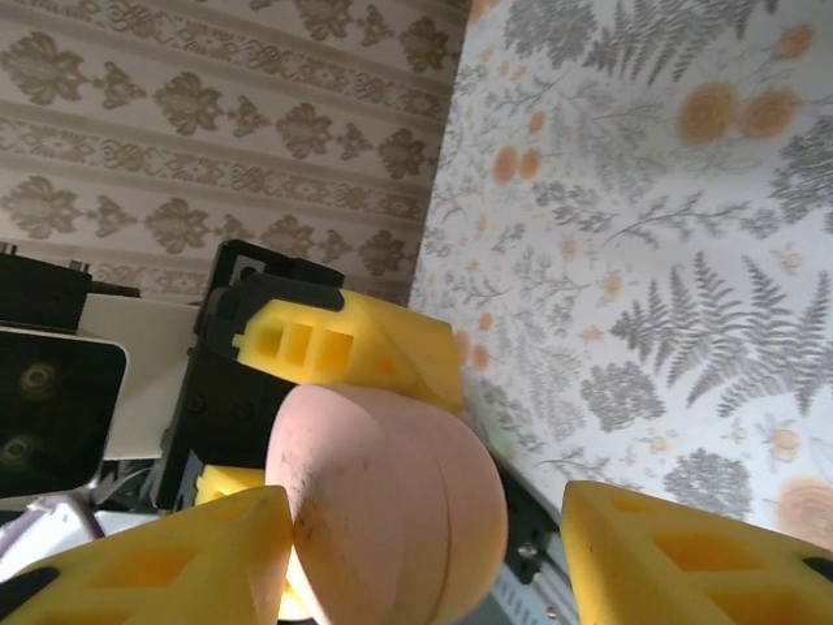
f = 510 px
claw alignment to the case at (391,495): left by 0.6 centimetres and up by 1.3 centimetres
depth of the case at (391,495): 7.8 centimetres
